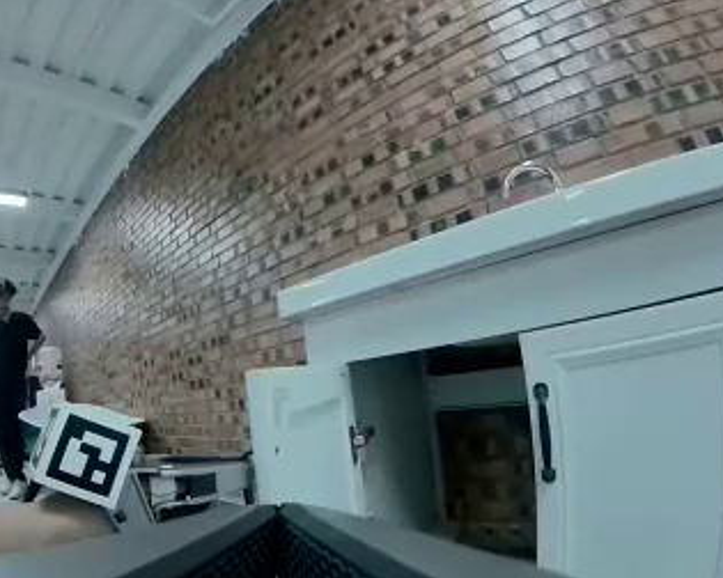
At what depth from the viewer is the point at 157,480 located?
0.221 metres

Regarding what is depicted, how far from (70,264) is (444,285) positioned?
3951mm

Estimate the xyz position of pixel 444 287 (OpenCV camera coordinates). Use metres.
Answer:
(0.115, -0.003, 0.491)

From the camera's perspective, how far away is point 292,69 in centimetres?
131.4

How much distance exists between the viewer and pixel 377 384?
0.732 meters

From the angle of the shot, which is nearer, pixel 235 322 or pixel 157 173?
pixel 235 322

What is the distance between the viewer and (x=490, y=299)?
45.8 cm

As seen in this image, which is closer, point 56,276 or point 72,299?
point 72,299

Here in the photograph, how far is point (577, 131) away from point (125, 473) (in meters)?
1.072

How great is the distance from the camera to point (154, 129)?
1955mm

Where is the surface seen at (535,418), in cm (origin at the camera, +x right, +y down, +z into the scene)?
(22.0, 15.2, 40.4)

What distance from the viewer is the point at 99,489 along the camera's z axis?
0.176 meters

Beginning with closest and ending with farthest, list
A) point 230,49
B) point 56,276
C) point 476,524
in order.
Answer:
point 476,524
point 230,49
point 56,276

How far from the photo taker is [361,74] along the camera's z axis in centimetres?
114.2

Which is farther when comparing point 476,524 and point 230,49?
point 230,49

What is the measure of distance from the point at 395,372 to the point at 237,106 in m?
1.406

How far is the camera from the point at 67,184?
8.224 feet

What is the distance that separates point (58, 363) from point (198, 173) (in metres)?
2.771

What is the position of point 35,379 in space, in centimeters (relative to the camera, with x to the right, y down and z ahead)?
(-317.2, 82.4, 238.3)

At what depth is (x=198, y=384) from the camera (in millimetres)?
1460

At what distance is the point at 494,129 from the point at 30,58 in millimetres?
2651

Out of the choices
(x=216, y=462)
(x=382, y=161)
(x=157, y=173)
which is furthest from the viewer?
(x=157, y=173)

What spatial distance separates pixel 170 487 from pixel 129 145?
8.942ft
